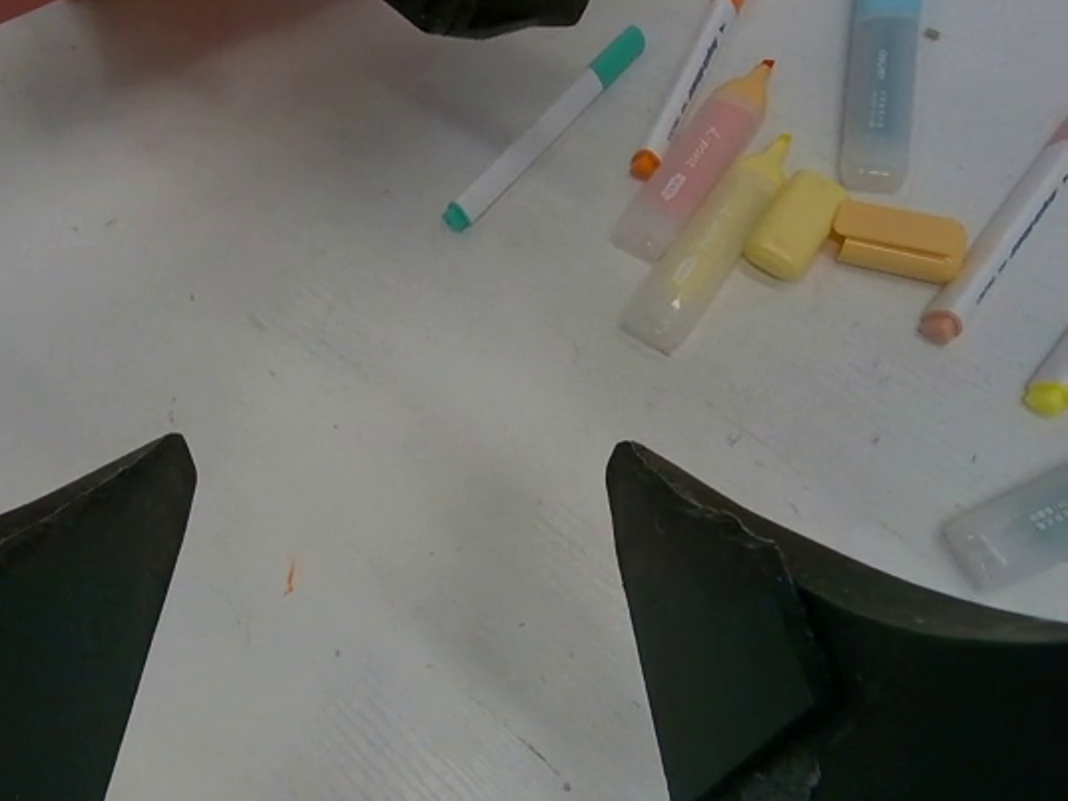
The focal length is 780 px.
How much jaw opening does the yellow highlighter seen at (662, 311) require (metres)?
0.023 m.

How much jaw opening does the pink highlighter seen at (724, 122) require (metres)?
0.024 m.

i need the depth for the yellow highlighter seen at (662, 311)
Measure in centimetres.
29.4 cm.

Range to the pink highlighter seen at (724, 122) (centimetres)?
31.3 cm.

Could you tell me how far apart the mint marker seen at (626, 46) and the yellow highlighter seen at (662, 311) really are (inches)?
5.1 in.

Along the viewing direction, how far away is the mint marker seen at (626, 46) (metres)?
0.343 m.

